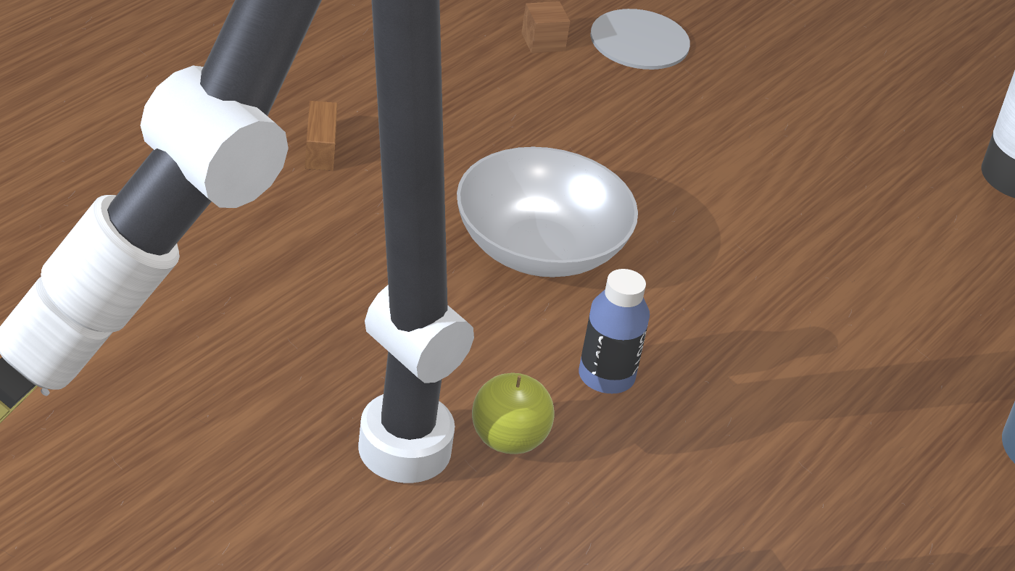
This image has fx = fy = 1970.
The camera is separated from the bowl near (546, 210) by 1.72 metres.
The camera's distance to the coaster near (640, 39) comes out to 1.94 metres.
Straight-line distance, the bottle near (615, 334) to the spot at pixel (158, 272): 0.54 metres.
